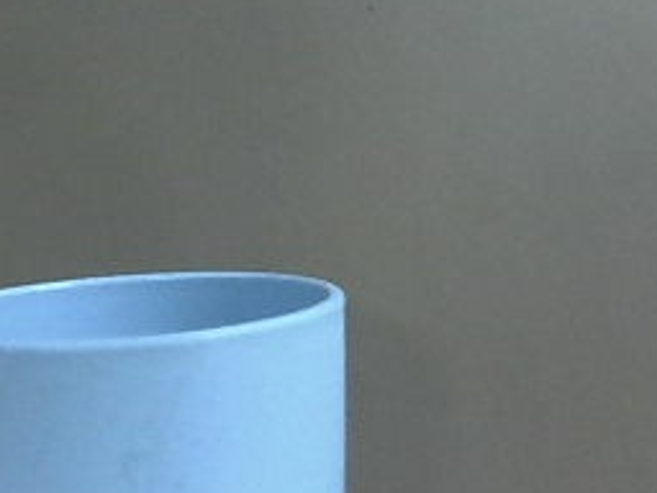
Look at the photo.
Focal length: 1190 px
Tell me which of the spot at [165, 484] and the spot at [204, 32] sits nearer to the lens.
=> spot at [165, 484]
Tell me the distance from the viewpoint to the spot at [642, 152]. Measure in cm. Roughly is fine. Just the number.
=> 28
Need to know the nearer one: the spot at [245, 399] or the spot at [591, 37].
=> spot at [245, 399]
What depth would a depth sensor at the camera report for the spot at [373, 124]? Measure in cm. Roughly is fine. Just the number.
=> 27
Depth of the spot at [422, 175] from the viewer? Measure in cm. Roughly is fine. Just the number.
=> 27
